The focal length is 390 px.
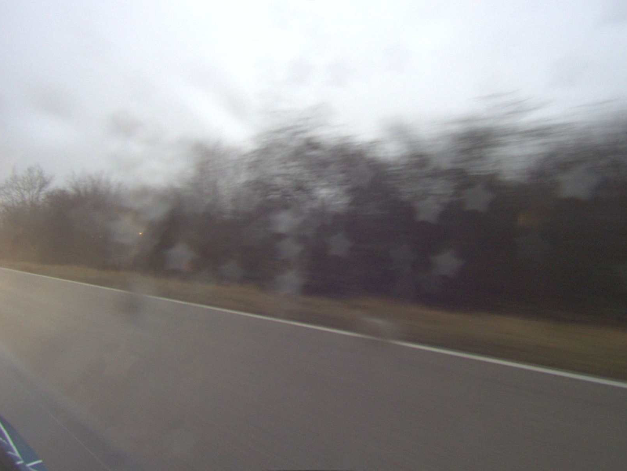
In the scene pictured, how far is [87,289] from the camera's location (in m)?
12.6

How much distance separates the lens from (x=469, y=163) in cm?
1006

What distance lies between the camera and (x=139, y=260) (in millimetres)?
20932

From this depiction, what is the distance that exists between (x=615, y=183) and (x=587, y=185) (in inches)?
17.1

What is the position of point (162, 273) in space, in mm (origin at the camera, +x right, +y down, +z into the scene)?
(-7215, 1770, 18675)

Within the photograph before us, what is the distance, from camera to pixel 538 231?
9.14 metres

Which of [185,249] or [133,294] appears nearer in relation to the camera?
[133,294]

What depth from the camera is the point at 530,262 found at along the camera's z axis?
9.34 m

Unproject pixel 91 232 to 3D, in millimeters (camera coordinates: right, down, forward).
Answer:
(-14669, -206, 25870)

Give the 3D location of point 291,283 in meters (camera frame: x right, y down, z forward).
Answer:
(-0.71, 1.53, 12.90)

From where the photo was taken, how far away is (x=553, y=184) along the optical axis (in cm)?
830

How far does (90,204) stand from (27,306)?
22.8 metres

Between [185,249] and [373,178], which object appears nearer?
[373,178]

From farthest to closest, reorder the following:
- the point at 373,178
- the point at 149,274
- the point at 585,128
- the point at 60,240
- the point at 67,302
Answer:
1. the point at 60,240
2. the point at 149,274
3. the point at 373,178
4. the point at 67,302
5. the point at 585,128

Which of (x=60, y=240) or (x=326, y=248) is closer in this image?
(x=326, y=248)

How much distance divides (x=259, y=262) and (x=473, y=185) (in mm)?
7956

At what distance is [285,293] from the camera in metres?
12.8

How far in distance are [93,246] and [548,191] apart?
2655 cm

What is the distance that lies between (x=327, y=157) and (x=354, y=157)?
98 cm

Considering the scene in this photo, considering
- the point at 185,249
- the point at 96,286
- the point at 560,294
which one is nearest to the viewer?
the point at 560,294

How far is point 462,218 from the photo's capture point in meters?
9.51

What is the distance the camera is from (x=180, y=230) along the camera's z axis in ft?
70.7

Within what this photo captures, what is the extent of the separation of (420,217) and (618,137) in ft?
14.2
